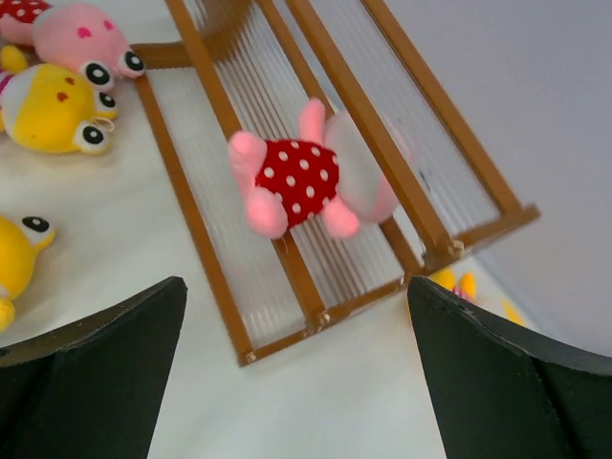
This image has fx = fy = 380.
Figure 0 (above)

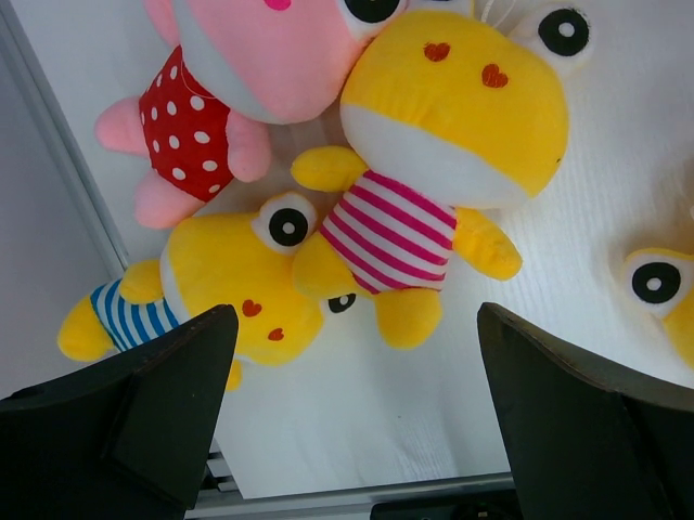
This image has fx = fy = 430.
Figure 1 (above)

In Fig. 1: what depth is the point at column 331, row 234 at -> Depth: 25.0 centimetres.
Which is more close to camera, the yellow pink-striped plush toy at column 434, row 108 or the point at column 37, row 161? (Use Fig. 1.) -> The yellow pink-striped plush toy at column 434, row 108 is closest.
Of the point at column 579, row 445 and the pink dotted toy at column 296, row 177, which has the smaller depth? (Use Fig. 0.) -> The point at column 579, row 445 is in front.
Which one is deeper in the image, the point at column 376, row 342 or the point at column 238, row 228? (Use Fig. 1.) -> The point at column 376, row 342 is the more distant one.
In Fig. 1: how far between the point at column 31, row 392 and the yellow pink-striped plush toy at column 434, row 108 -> approx 17.9 centimetres
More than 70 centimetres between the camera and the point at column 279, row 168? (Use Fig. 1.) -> no
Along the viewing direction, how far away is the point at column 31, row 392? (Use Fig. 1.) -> Its depth is about 7.4 centimetres.
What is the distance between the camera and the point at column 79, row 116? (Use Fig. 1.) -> Approximately 33.7 centimetres.
